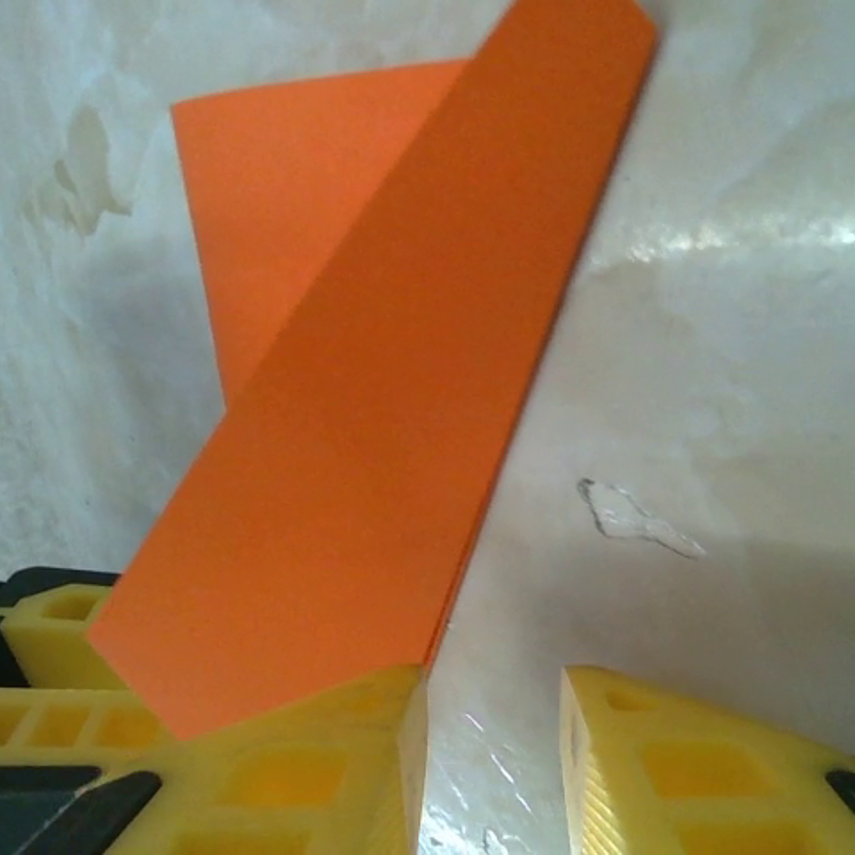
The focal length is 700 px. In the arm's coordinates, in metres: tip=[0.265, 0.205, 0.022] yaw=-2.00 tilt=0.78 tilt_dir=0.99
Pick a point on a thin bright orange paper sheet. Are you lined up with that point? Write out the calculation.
Thin bright orange paper sheet: at (253, 586)
Going straight down, the gripper lands at: (552, 658)
Offset right in the picture ≈ -0.034 m
Offset up in the picture ≈ 0.010 m
Picture right, in the arm's axes = (cos(yaw), sin(yaw)) = (cos(-2.00), sin(-2.00)) = (-0.416, -0.909)
Picture up, in the arm's axes = (-sin(yaw), cos(yaw)) = (0.909, -0.416)
Move = offset right × picture right + offset up × picture up = -0.034 × (-0.416, -0.909) + 0.010 × (0.909, -0.416) = (0.023, 0.027) m
New position = tip + move = (0.265, 0.205) + (0.023, 0.027) = (0.288, 0.232) m
Length of the move = √(0.023² + 0.027²) = 0.035 m
Lined up (within 0.02 m)? 0.035 ≥ 0.02, so no
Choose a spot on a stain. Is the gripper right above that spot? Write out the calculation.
Stain: at (618, 517)
Going straight down, the gripper lands at: (552, 658)
Offset right in the picture ≈ 0.010 m
Offset up in the picture ≈ 0.027 m
Picture right, in the arm's axes = (cos(yaw), sin(yaw)) = (cos(-2.00), sin(-2.00)) = (-0.416, -0.909)
Picture up, in the arm's axes = (-sin(yaw), cos(yaw)) = (0.909, -0.416)
Move = offset right × picture right + offset up × picture up = 0.010 × (-0.416, -0.909) + 0.027 × (0.909, -0.416) = (0.020, -0.020) m
New position = tip + move = (0.265, 0.205) + (0.020, -0.020) = (0.285, 0.185) m
Length of the move = √(0.020² + (-0.020)²) = 0.028 m
Lined up (within 0.02 m)? 0.028 ≥ 0.02, so no
